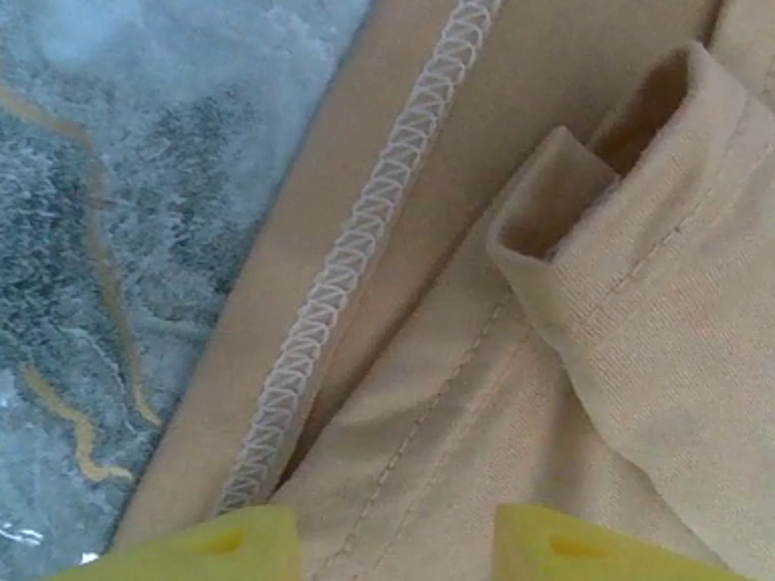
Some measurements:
Distance the end effector must still advance to come level with the shirt at (737,271), in m? No need to be exact. -> 0.03 m
What two moves in the plane normal to the approach direction would put the TCP in line with the shirt at (737,271), in m? No need to be exact. -> right: 0.05 m and up: 0.02 m
0.08 m forward along the gripper axis — would that still leave it short of the stitched hem at (414,170)? -> no
Could you tell me the side and height adjustment to line the gripper up with the stitched hem at (414,170), in m? No need to be exact. -> right: 0.00 m and up: 0.03 m
